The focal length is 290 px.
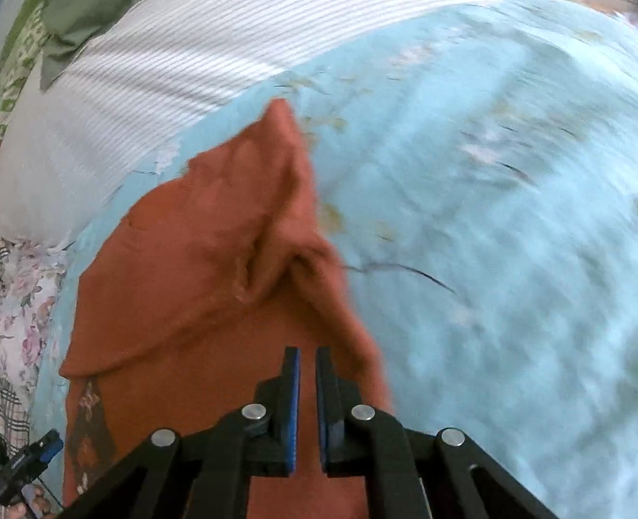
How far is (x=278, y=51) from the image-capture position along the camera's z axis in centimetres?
37.5

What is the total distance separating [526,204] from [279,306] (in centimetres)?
16.7

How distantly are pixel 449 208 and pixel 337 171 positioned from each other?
0.340 ft

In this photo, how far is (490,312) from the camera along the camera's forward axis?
12.1 cm

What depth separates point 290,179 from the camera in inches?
9.29

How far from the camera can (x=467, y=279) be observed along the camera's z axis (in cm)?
13.6

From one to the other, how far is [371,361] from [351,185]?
13.6 cm

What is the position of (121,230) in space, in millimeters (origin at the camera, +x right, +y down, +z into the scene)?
(-314, -51, 390)

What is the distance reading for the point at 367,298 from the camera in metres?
0.16

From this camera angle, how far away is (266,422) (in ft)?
0.23

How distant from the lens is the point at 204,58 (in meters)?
0.36

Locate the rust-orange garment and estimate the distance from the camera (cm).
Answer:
(193, 261), 29.0 cm

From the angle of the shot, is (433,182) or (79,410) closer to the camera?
(433,182)

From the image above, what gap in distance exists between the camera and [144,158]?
46.4cm

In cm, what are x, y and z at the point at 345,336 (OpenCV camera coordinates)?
(1.4, 3.8, 14.3)

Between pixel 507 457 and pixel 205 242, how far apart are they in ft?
0.99

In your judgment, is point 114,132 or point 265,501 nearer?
point 265,501
